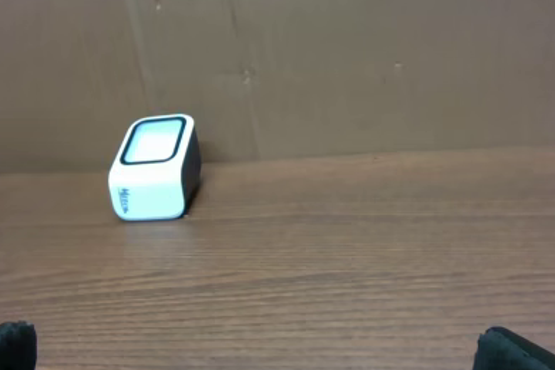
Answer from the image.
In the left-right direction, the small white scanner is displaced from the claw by 12 centimeters to the left.
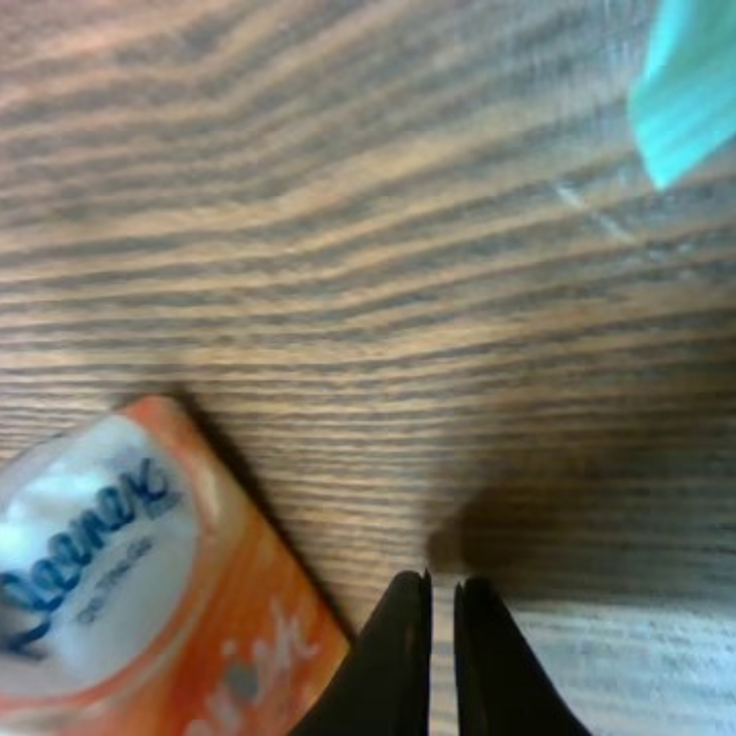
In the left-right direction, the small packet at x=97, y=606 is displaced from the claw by 4 centimeters to the left.
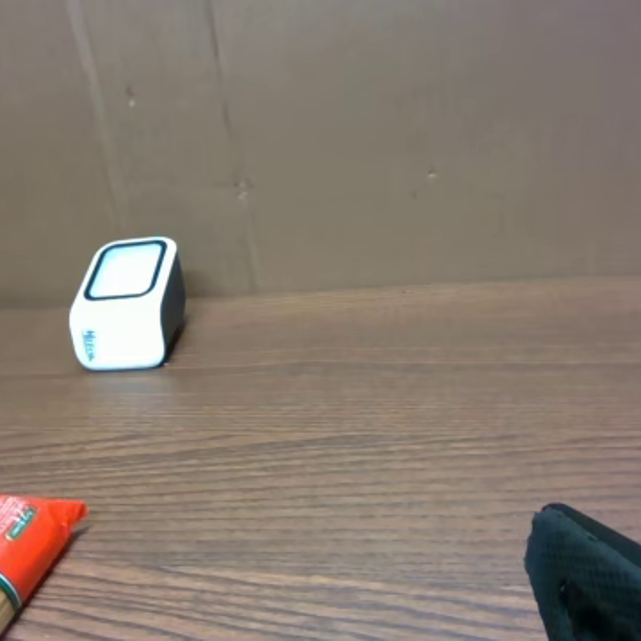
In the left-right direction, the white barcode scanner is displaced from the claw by 12 centimeters to the left.
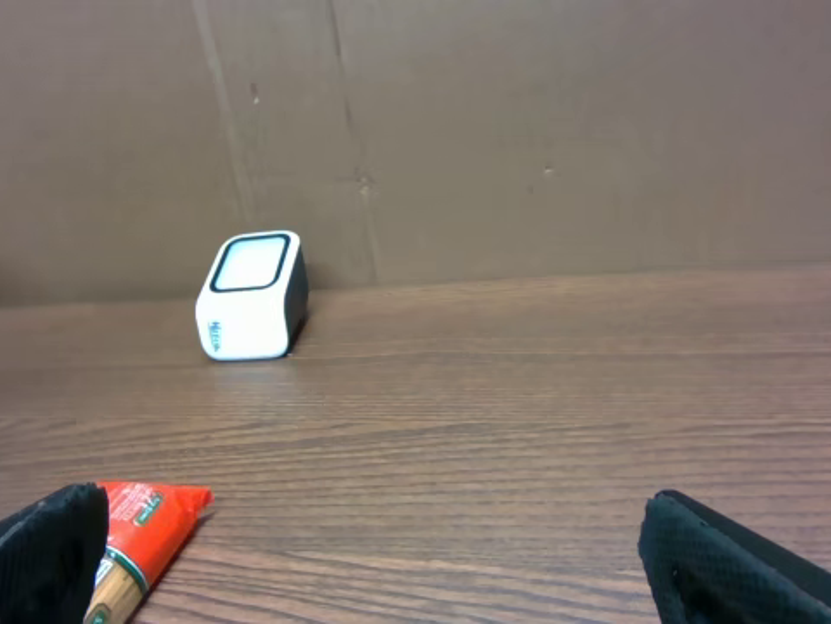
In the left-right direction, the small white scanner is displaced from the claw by 12 centimeters to the left.
